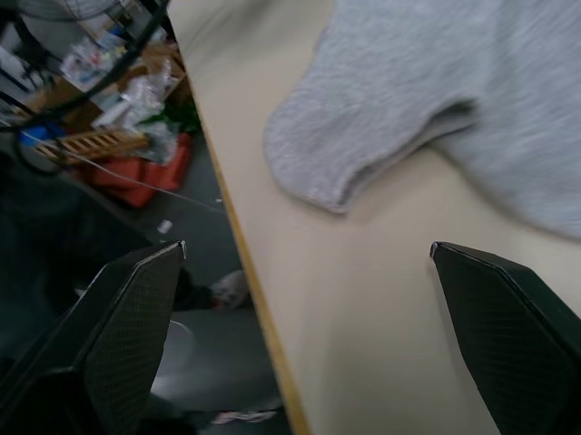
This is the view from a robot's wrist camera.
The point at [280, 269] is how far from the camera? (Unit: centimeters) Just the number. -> 14.3
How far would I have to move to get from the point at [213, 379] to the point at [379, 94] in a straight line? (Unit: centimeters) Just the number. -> 26.6
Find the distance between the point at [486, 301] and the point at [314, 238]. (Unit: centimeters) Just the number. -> 7.4
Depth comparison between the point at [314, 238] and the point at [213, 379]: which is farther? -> point at [213, 379]
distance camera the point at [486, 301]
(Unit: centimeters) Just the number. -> 7.6
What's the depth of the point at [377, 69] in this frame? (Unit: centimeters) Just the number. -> 17.2
